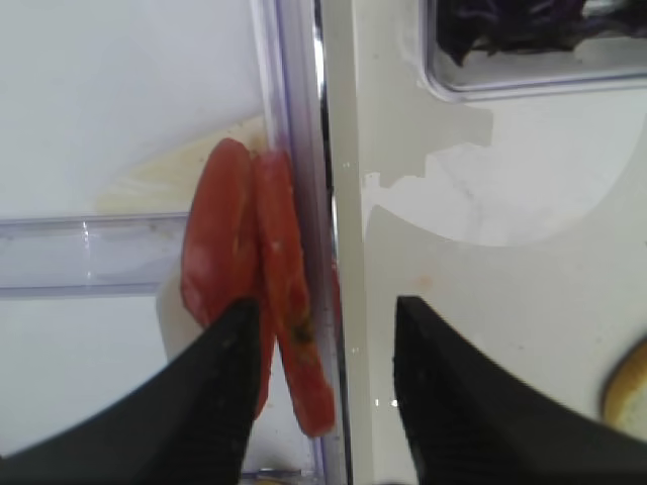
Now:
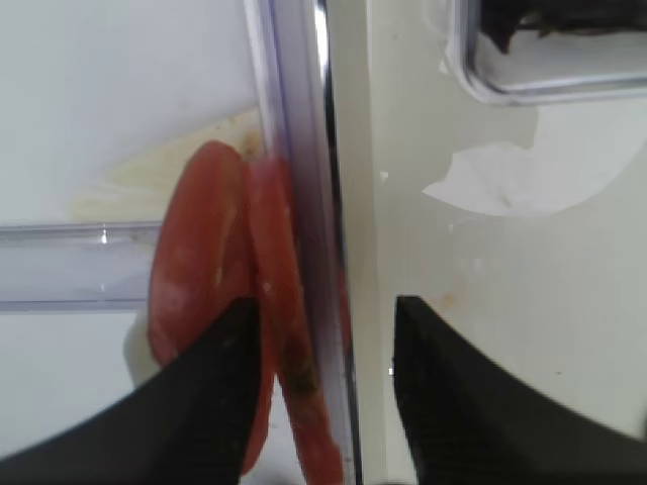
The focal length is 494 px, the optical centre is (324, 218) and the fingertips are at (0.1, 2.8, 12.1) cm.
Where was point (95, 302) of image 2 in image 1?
[116, 287]
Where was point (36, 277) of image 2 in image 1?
[62, 264]
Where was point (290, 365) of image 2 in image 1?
[292, 311]
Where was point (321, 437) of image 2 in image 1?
[317, 379]
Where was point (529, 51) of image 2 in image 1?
[480, 64]
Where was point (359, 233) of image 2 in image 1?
[348, 223]
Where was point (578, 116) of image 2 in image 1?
[525, 119]
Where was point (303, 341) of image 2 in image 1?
[302, 291]
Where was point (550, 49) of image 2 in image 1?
[497, 63]
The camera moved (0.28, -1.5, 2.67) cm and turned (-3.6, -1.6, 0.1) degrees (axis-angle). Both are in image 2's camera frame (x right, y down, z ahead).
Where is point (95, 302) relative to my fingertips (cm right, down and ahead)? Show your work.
In image 1: (116, 287)
Lens distortion: small
Without the rotation = (116, 287) rotated by (3.6, 1.6, -0.1) degrees = (133, 255)
Parallax in y = 255 − 302 = -47 px
Pixels from centre = 255 − 218 = 37 px
Depth = (focal length × move down − pixels from centre × move ahead) ÷ parallax = (494 × (-1.5) − 37 × 2.67) ÷ (-47) = (-741 − 98.79) ÷ (-47) = -839.79 ÷ (-47) = 17.9 cm
Right of the camera = (x − centre x) × depth ÷ focal length = (95 − 324) × 17.9 ÷ 494 = -8.3 cm
Down from the camera = (y − centre y) × depth ÷ focal length = (302 − 218) × 17.9 ÷ 494 = 3.0 cm
Offset = (right, down, depth) − fingertips = (-8.3, 3.0, 17.9) − (0.1, 2.8, 12.1) = (-8.4, 0.2, 5.8) cm
Between the fingers? no
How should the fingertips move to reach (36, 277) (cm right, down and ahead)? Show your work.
In image 1: (62, 264)
Lens distortion: small
Without the rotation = (62, 264) rotated by (3.6, 1.6, -0.1) degrees = (80, 233)
Parallax in x = 80 − 36 = 44 px
Pixels from centre = 80 − 324 = -244 px
Depth = (focal length × move right − pixels from centre × move ahead) ÷ parallax = (494 × 0.28 − (-244) × 2.67) ÷ 44 = (138.32 − (-651.48)) ÷ 44 = 789.8 ÷ 44 = 17.9 cm
Right of the camera = (x − centre x) × depth ÷ focal length = (36 − 324) × 17.9 ÷ 494 = -10.4 cm
Down from the camera = (y − centre y) × depth ÷ focal length = (277 − 218) × 17.9 ÷ 494 = 2.1 cm
Offset = (right, down, depth) − fingertips = (-10.4, 2.1, 17.9) − (0.1, 2.8, 12.1) = (-10.5, -0.7, 5.8) cm
Between the fingers? no
